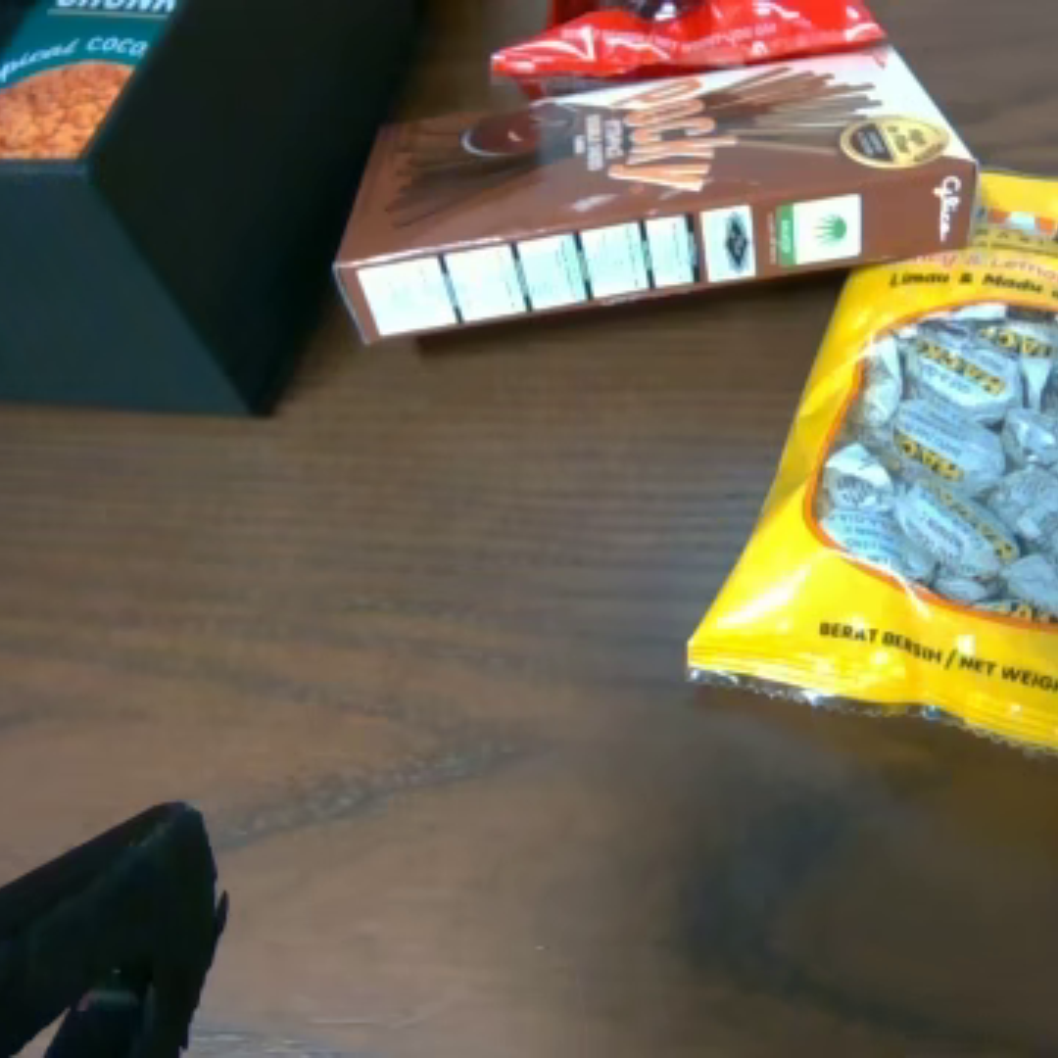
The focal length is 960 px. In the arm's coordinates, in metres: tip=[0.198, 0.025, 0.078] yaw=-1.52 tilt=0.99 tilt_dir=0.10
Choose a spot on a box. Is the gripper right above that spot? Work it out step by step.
Box: at (653, 189)
Where the gripper would land: (697, 983)
Gap right in the picture ≈ -0.006 m
Gap up in the picture ≈ 0.160 m
Picture right, in the arm's axes = (cos(yaw), sin(yaw)) = (cos(-1.52), sin(-1.52)) = (0.051, -0.999)
Picture up, in the arm's axes = (-sin(yaw), cos(yaw)) = (0.999, 0.051)
Move = gap right × picture right + gap up × picture up = -0.006 × (0.051, -0.999) + 0.160 × (0.999, 0.051) = (0.160, 0.014) m
Target = tip + move = (0.198, 0.025) + (0.160, 0.014) = (0.358, 0.039) m
Distance to move = √(0.160² + 0.014²) = 0.161 m
Lined up (within 0.02 m)? 0.161 ≥ 0.02, so no
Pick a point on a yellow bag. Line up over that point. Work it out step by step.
Yellow bag: at (994, 574)
Where the gripper would land: (697, 983)
Gap right in the picture ≈ 0.057 m
Gap up in the picture ≈ 0.067 m
Picture right, in the arm's axes = (cos(yaw), sin(yaw)) = (cos(-1.52), sin(-1.52)) = (0.051, -0.999)
Picture up, in the arm's axes = (-sin(yaw), cos(yaw)) = (0.999, 0.051)
Move = gap right × picture right + gap up × picture up = 0.057 × (0.051, -0.999) + 0.067 × (0.999, 0.051) = (0.070, -0.054) m
Target = tip + move = (0.198, 0.025) + (0.070, -0.054) = (0.268, -0.029) m
Distance to move = √(0.070² + (-0.054)²) = 0.088 m
Already lined up (within 0.02 m)? 0.088 ≥ 0.02, so no
